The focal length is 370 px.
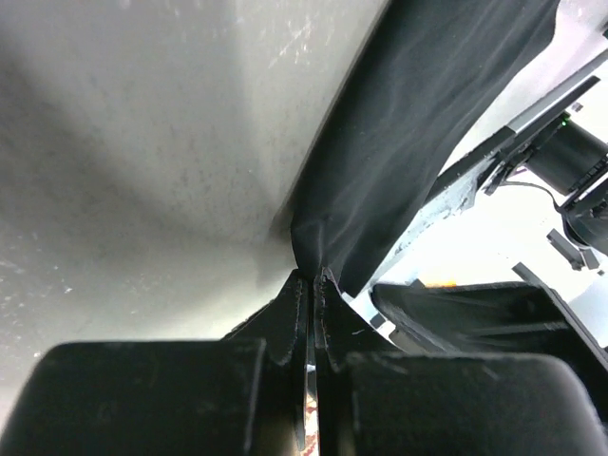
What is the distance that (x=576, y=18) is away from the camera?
7.65 inches

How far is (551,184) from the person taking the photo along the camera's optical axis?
39.4cm

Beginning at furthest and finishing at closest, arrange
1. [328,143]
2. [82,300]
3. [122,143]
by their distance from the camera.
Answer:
[328,143], [82,300], [122,143]

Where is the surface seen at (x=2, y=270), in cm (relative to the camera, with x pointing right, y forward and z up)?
(-5.2, 6.2, -0.7)

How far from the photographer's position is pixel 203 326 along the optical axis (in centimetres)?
15.2

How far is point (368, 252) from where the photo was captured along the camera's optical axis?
19.3 cm

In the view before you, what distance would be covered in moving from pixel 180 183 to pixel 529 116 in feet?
1.057

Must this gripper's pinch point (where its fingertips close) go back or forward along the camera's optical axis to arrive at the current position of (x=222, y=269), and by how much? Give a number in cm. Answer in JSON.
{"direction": "back", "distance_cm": 2.6}

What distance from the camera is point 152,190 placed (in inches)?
2.89

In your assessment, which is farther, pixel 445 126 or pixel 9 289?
pixel 445 126

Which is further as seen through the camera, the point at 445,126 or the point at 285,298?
the point at 445,126

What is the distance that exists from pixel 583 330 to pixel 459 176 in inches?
6.39

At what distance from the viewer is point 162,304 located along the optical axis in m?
0.113

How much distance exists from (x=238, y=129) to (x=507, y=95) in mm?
215

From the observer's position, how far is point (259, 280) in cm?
15.9

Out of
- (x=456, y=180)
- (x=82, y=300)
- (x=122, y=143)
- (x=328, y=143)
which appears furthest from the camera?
(x=456, y=180)

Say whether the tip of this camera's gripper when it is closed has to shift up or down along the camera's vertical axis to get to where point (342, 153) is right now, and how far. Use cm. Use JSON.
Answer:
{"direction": "up", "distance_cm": 4.1}

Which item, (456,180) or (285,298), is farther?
(456,180)

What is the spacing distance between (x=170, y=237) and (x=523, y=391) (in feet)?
0.258

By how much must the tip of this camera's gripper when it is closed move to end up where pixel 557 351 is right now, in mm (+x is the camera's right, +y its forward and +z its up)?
(102, 2, -32)

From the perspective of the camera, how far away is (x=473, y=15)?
4.23 inches

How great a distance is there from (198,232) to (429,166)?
4.95 inches

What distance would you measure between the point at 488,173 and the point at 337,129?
0.310 meters

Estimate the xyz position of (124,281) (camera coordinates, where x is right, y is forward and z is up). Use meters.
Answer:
(-0.045, 0.090, -0.013)

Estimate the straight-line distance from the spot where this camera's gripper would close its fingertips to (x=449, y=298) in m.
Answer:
0.064

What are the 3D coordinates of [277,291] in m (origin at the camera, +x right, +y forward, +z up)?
(-0.016, 0.189, -0.032)

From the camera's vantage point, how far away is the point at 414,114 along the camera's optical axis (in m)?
0.133
